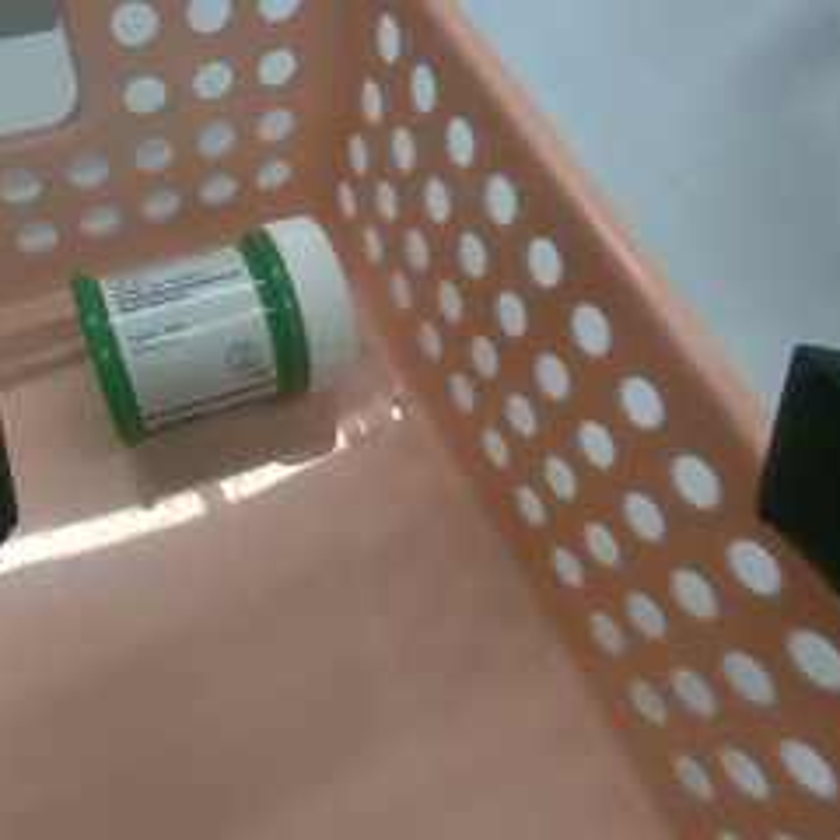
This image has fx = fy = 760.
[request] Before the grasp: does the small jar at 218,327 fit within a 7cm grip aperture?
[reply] Yes
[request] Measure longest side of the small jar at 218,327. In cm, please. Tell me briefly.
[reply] Probably 5.5cm.
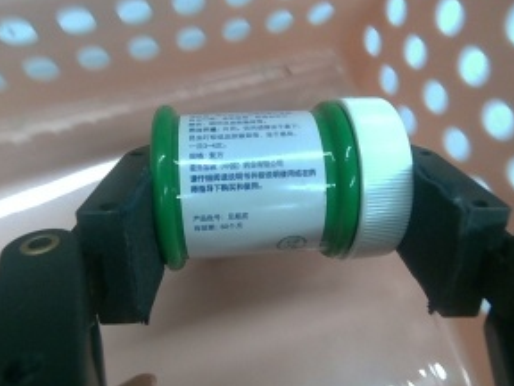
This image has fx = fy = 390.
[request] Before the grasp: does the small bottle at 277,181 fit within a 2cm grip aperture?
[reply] No
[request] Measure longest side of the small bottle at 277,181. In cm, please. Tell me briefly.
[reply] Probably 5.8cm.
